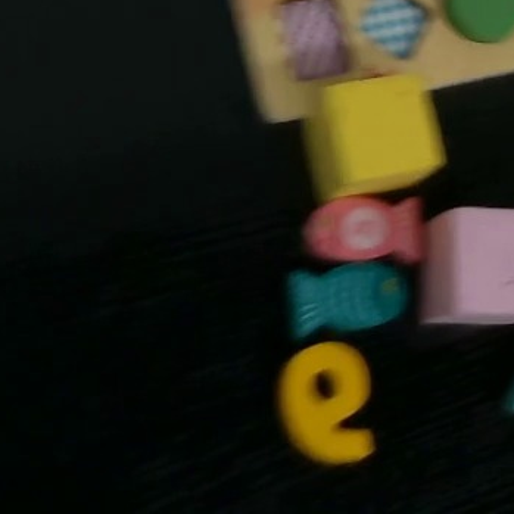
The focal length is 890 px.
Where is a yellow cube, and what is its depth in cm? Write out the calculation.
Position in the image: (371, 130)
Endpoints: (308, 146), (436, 123)
Apparent size = sqrt((436 - 308)^2 + (146 - 123)^2) = 130 px
Physical size: about 4.9 cm
Distance = focal length * physical size / apparent size = 890 * 4.9 / 130 = 33.5 cm
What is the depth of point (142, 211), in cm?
33.0
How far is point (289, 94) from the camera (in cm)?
35.0
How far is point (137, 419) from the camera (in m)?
0.308
